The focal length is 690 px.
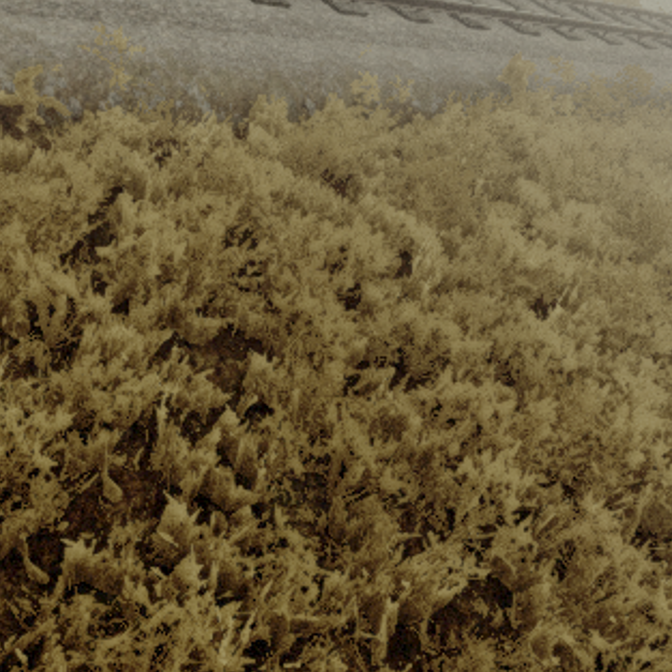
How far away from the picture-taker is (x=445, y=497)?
413cm

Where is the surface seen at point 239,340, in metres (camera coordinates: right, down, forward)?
(-0.68, 0.01, 4.73)

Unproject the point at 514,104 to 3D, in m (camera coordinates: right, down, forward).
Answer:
(2.20, -2.95, 8.76)

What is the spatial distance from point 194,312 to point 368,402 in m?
1.21

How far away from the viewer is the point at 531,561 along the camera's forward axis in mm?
4112

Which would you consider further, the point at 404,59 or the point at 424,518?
the point at 404,59

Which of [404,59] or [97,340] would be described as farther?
[404,59]

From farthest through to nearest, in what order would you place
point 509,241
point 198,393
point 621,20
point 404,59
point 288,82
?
1. point 621,20
2. point 404,59
3. point 288,82
4. point 509,241
5. point 198,393

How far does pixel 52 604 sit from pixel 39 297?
5.44 feet

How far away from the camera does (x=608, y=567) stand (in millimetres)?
4231

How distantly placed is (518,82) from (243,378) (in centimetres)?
714

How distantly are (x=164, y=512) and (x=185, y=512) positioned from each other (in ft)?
0.33

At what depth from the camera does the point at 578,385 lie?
185 inches

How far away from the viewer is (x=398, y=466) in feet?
14.0

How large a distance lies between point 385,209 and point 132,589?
3973mm

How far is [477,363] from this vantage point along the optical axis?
514cm

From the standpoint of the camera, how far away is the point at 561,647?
3.93 meters

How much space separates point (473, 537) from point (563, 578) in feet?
2.08

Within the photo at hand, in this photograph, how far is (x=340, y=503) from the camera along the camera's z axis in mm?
3848

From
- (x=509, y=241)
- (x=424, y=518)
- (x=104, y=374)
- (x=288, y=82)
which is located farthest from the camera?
(x=288, y=82)

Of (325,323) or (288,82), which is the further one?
(288,82)

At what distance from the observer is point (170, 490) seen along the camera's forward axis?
147 inches

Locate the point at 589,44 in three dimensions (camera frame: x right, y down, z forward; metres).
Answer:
(4.60, -5.43, 12.86)
